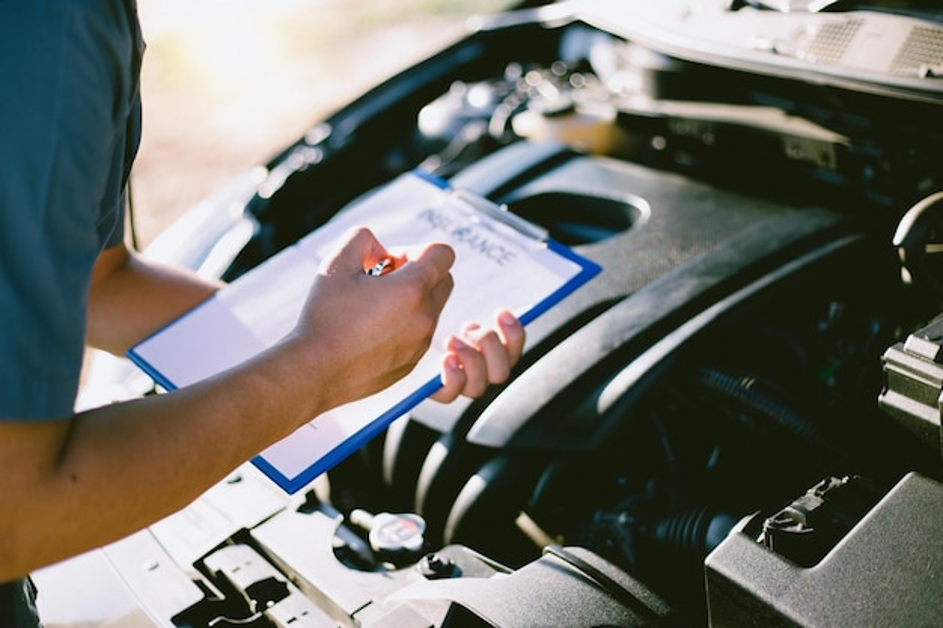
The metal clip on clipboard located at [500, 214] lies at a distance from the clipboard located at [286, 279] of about 17.6 cm.
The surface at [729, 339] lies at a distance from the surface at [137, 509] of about 53.7 cm.
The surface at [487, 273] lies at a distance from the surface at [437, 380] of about 12.6 cm.
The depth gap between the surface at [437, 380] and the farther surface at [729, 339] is 16.7 cm.
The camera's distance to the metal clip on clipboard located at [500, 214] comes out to 117.9 cm.
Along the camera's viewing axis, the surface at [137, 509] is 82.9 cm out.
